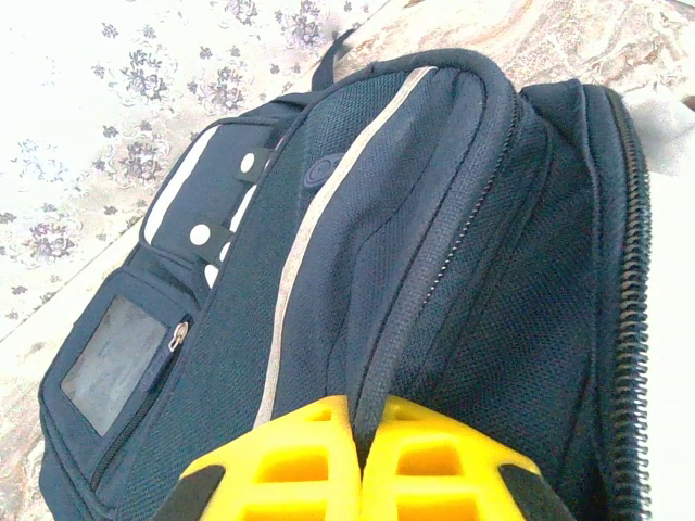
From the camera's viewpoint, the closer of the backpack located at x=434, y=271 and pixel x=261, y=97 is the backpack located at x=434, y=271.
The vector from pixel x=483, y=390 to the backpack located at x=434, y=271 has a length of 3.3 cm.
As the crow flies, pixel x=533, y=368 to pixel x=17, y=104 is 41.6 cm.
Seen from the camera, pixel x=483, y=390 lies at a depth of 9.3 cm.
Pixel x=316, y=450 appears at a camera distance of 7.0 cm.
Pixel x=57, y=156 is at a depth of 37.3 cm.
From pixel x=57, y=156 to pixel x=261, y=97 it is 21.4 cm.
